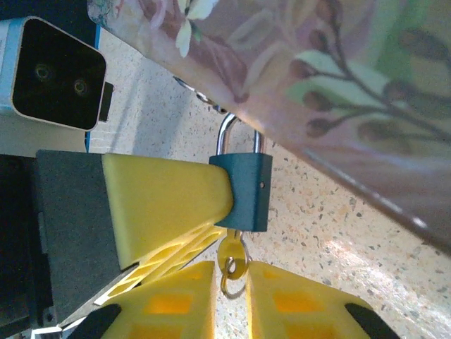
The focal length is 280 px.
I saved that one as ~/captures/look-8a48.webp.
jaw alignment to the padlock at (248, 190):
0.5 cm to the right and 2.9 cm up
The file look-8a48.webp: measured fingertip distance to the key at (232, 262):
0.5 cm
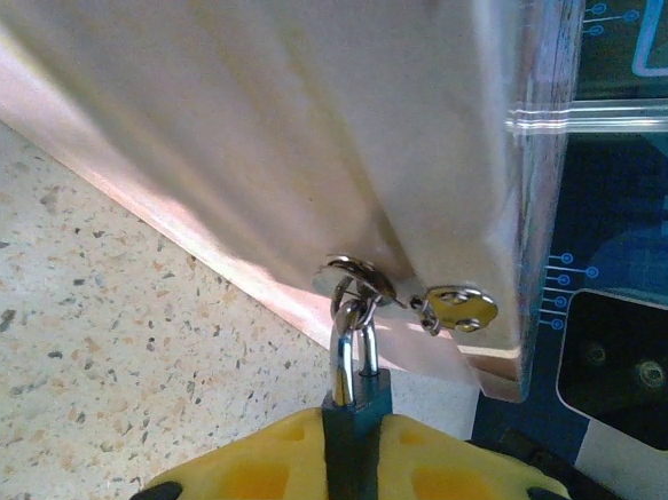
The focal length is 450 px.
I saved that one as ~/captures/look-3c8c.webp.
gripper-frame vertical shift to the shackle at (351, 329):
2.5 cm up
